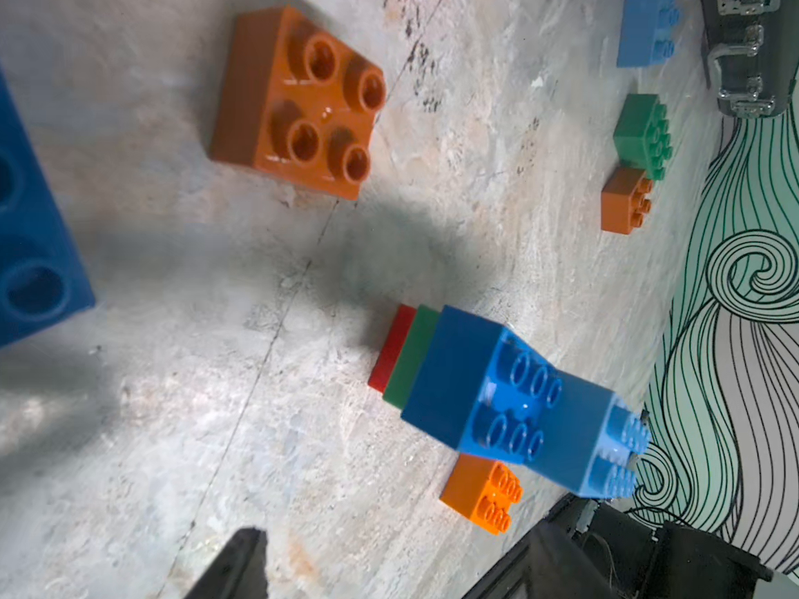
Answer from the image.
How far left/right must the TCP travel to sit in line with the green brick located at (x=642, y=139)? 6.4 in right, more or less.
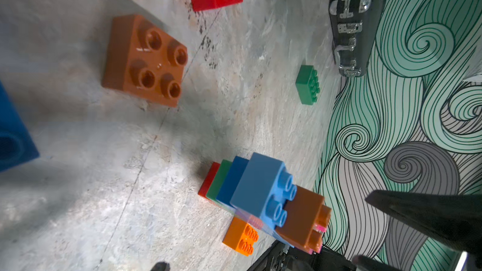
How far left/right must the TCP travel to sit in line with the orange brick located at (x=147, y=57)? 1.6 in left, more or less.
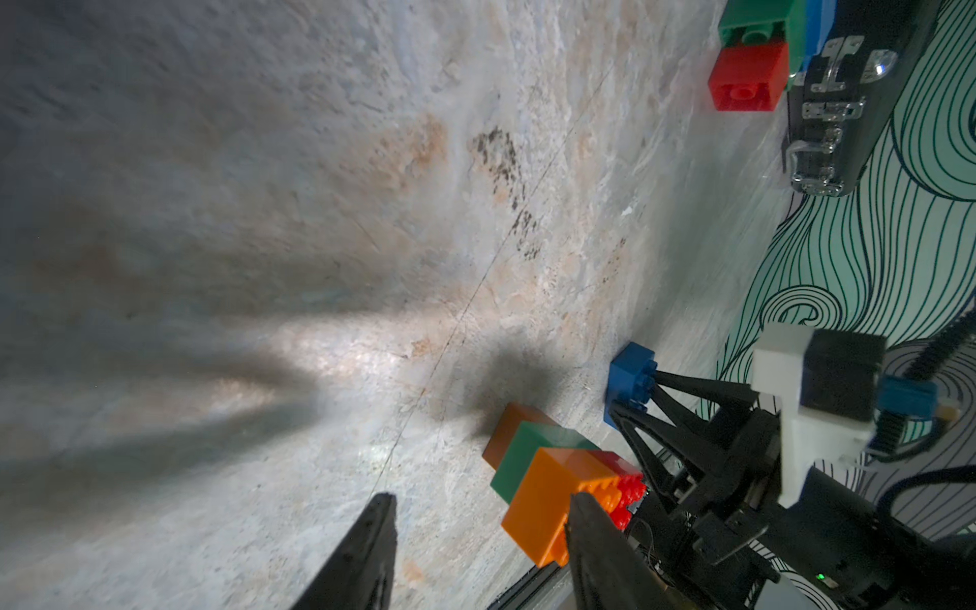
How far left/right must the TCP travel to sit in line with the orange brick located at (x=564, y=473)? 1.2 in right, more or less.
